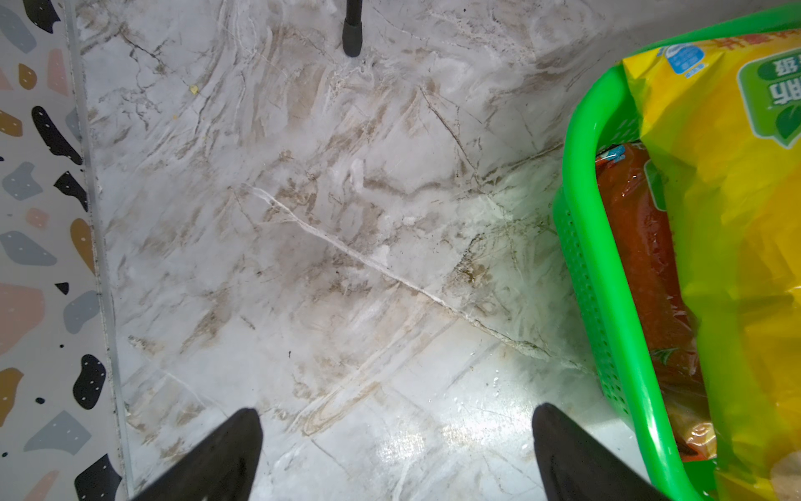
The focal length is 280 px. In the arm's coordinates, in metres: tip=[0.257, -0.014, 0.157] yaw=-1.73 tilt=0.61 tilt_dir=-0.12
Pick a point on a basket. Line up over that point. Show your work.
Basket: at (594, 216)
Spot straight below the gripper: (401, 348)
Offset right in the picture ~ 0.103 m
Offset up in the picture ~ 0.078 m
Picture right, in the arm's axes = (cos(yaw), sin(yaw)) = (cos(-1.73), sin(-1.73)) = (-0.159, -0.987)
Picture up, in the arm's axes = (-sin(yaw), cos(yaw)) = (0.987, -0.159)
Move = offset right * picture right + offset up * picture up = 0.103 * (-0.159, -0.987) + 0.078 * (0.987, -0.159) = (0.061, -0.114) m
Goal = tip + move = (0.257, -0.014) + (0.061, -0.114) = (0.318, -0.128) m
Length of the move = sqrt(0.061**2 + (-0.114)**2) = 0.129 m
Lined up before the move (within 0.02 m)? 0.129 >= 0.02, so no
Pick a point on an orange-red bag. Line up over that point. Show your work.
Orange-red bag: at (641, 243)
Spot straight below the gripper: (401, 348)
Offset right in the picture ~ 0.161 m
Offset up in the picture ~ 0.071 m
Picture right, in the arm's axes = (cos(yaw), sin(yaw)) = (cos(-1.73), sin(-1.73)) = (-0.159, -0.987)
Picture up, in the arm's axes = (-sin(yaw), cos(yaw)) = (0.987, -0.159)
Move = offset right * picture right + offset up * picture up = 0.161 * (-0.159, -0.987) + 0.071 * (0.987, -0.159) = (0.044, -0.170) m
Goal = tip + move = (0.257, -0.014) + (0.044, -0.170) = (0.301, -0.184) m
Length of the move = sqrt(0.044**2 + (-0.170)**2) = 0.176 m
Lined up before the move (within 0.02 m)? 0.176 >= 0.02, so no
